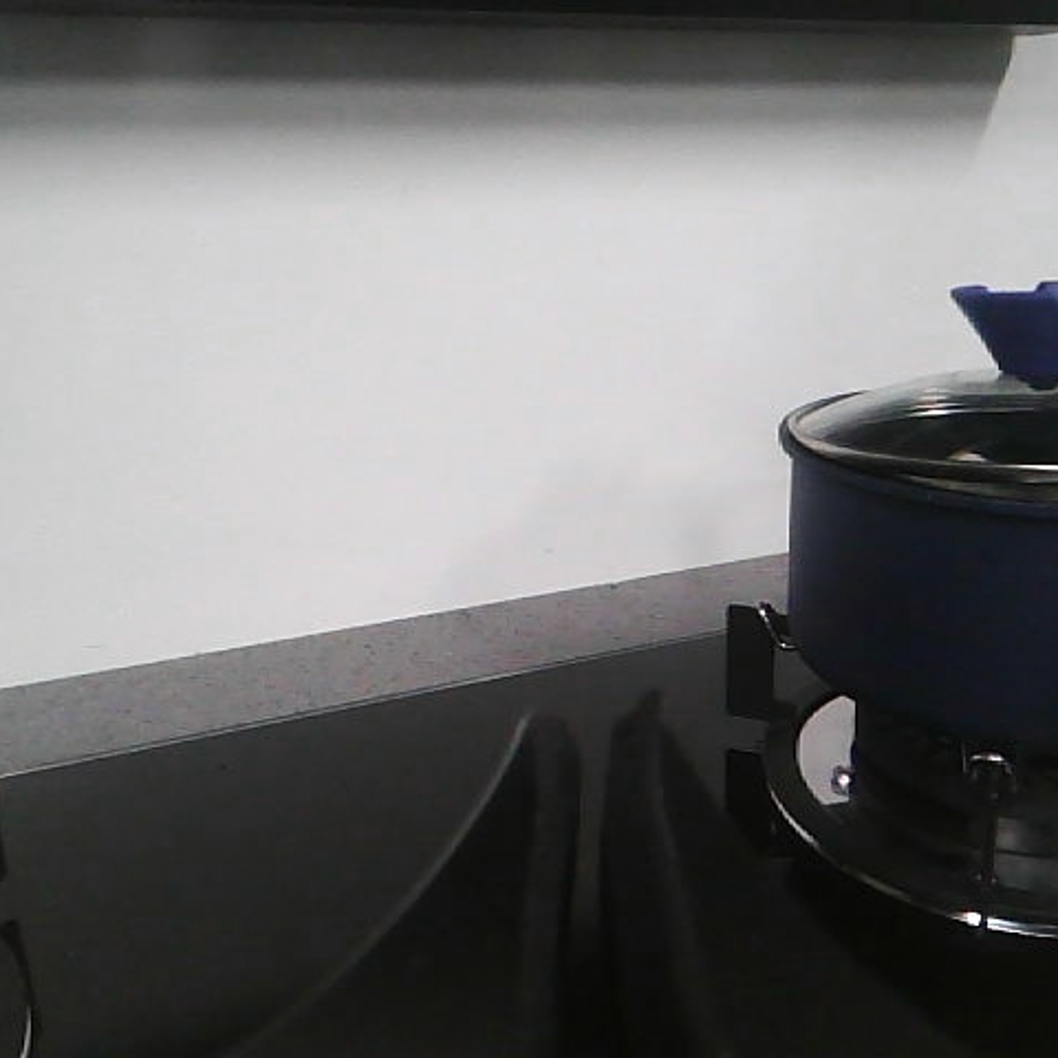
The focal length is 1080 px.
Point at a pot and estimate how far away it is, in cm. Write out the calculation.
Position in the image: (1045, 563)
Endpoints: (1039, 285), (1039, 750)
Apparent size = 750 - 285 = 465 px
Real size ≈ 14.6 cm
Distance from the camera = focal length × real size / apparent size = 1080 × 14.6 / 465 = 33.9 cm
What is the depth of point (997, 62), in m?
0.66
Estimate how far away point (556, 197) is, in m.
0.58
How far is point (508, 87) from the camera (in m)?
0.55
